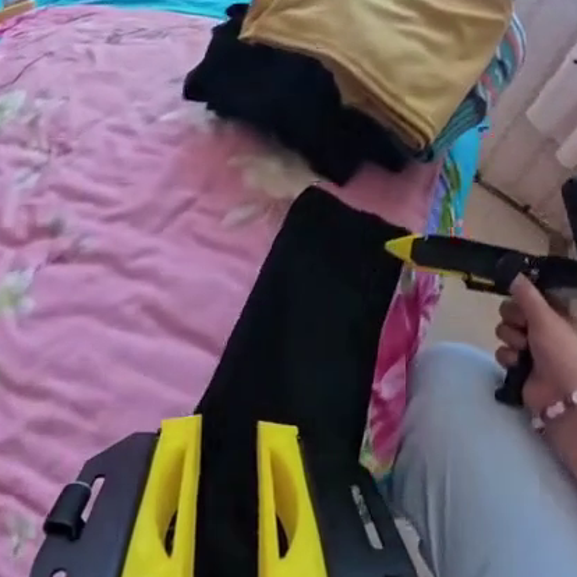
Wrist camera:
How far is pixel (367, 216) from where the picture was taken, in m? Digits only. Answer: 0.440
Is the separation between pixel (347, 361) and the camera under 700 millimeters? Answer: yep
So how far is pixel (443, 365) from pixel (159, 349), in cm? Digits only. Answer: 30.5
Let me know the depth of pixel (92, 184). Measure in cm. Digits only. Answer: 42.2
